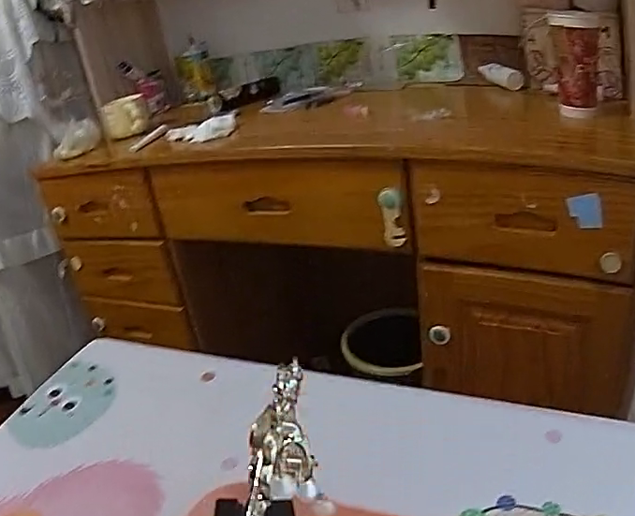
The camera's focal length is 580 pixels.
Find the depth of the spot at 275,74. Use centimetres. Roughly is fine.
141
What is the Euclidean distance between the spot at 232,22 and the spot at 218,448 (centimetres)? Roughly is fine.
124
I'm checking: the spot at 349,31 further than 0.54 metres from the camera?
yes
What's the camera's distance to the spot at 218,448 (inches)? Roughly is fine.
16
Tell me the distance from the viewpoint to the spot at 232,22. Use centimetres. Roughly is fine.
138
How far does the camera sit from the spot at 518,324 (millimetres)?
834
